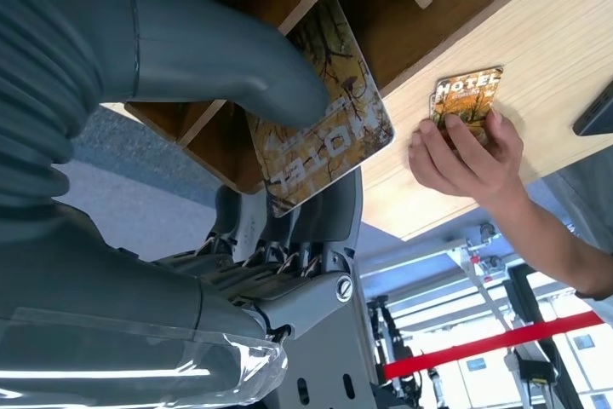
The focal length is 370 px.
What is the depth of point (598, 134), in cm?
37.1
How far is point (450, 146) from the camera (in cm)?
34.4
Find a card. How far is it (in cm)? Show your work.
Position in the image: (463, 95)
Edge pixels: (430, 112), (490, 106)
Span in pixels = sqrt((490 - 430)^2 + (112 - 106)^2) = 60 px
Physical span: about 5.5 cm
Distance = focal length * physical span / span in pixels = 370 * 5.5 / 60 = 33.9 cm
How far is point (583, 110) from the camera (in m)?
0.355
